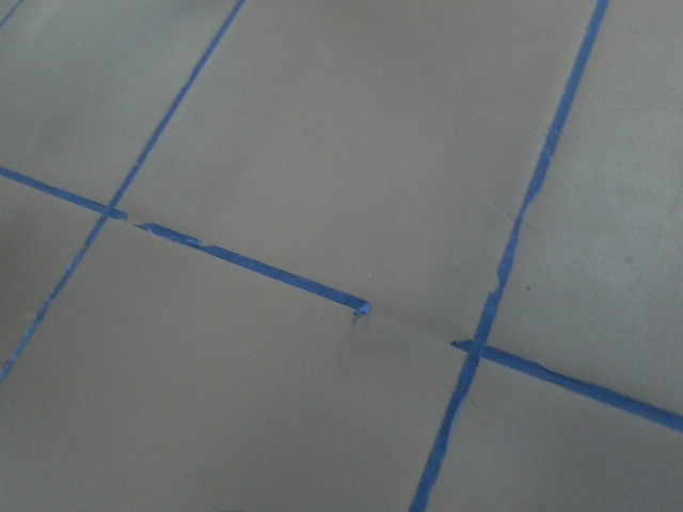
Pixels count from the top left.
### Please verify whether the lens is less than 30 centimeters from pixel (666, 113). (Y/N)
N

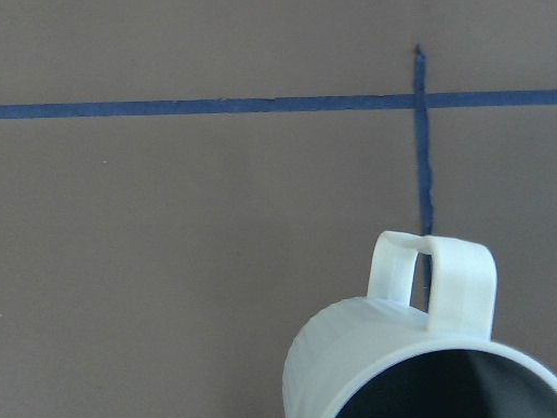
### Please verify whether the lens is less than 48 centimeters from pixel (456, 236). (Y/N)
Y

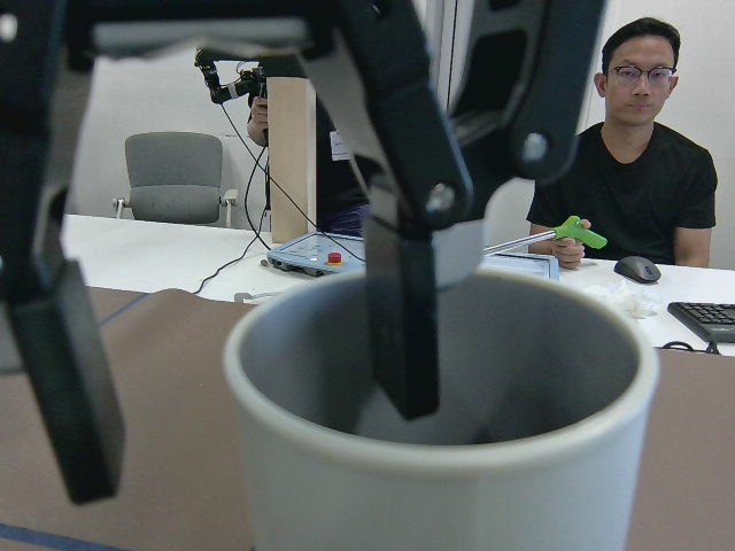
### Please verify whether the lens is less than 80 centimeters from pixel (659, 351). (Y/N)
Y

